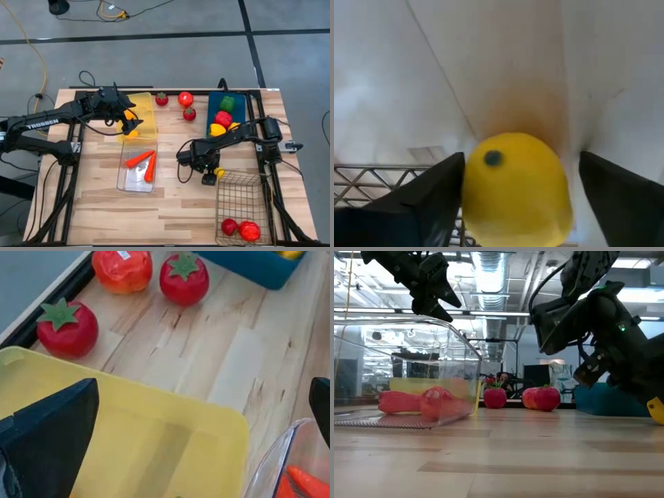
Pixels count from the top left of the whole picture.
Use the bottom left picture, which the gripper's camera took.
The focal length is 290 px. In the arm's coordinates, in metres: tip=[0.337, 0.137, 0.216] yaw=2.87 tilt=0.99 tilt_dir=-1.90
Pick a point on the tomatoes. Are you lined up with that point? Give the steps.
Tomatoes: pixel (184, 278)
Where the gripper would land if lowered straight down: (171, 493)
Offset right in the image ≈ 0.009 m
Offset up in the image ≈ 0.232 m
Image right, in the arm's axes = (cos(yaw), sin(yaw)) = (cos(2.87), sin(2.87)) = (-0.963, 0.268)
Image up, in the arm's axes = (-sin(yaw), cos(yaw)) = (-0.268, -0.963)
Move = offset right × image right + offset up × image up = 0.009 × (-0.963, 0.268) + 0.232 × (-0.268, -0.963) = (-0.071, -0.221) m
Target = tip + move = (0.337, 0.137) + (-0.071, -0.221) = (0.266, -0.084) m
Distance to move = √((-0.071)² + (-0.221)²) = 0.232 m
Lined up (within 0.02 m)? 0.232 ≥ 0.02, so no
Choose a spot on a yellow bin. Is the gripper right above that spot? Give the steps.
Yellow bin: pixel (112, 419)
Where the gripper would land if lowered straight down: (171, 493)
Offset right in the image ≈ -0.067 m
Offset up in the image ≈ 0.073 m
Image right, in the arm's axes = (cos(yaw), sin(yaw)) = (cos(2.87), sin(2.87)) = (-0.963, 0.268)
Image up, in the arm's axes = (-sin(yaw), cos(yaw)) = (-0.268, -0.963)
Move = offset right × image right + offset up × image up = -0.067 × (-0.963, 0.268) + 0.073 × (-0.268, -0.963) = (0.045, -0.088) m
Target = tip + move = (0.337, 0.137) + (0.045, -0.088) = (0.382, 0.049) m
Distance to move = √(0.045² + (-0.088)²) = 0.099 m
Lined up (within 0.02 m)? 0.099 ≥ 0.02, so no
